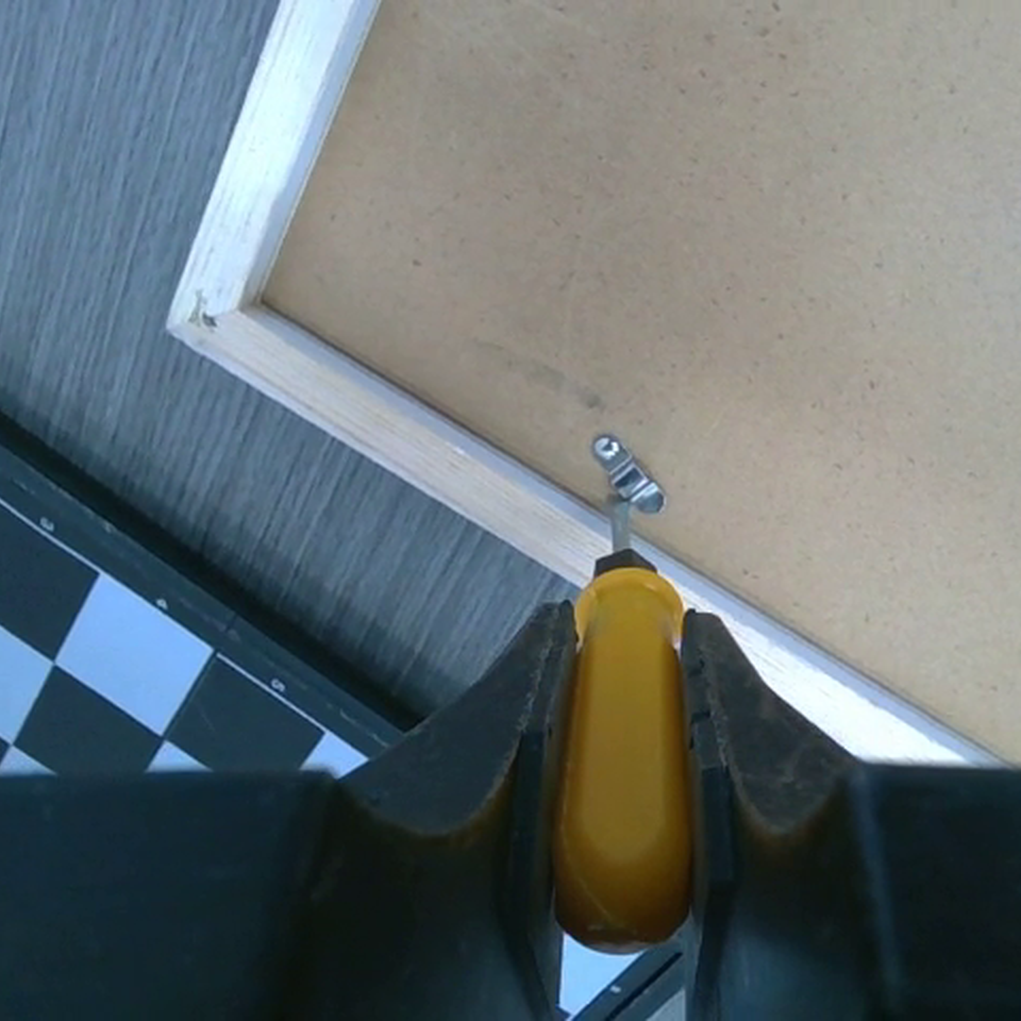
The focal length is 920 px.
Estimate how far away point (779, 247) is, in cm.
19.7
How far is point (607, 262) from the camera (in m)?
0.204
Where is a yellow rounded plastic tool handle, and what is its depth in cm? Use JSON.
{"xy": [637, 919], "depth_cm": 5.1}
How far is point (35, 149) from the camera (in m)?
0.224
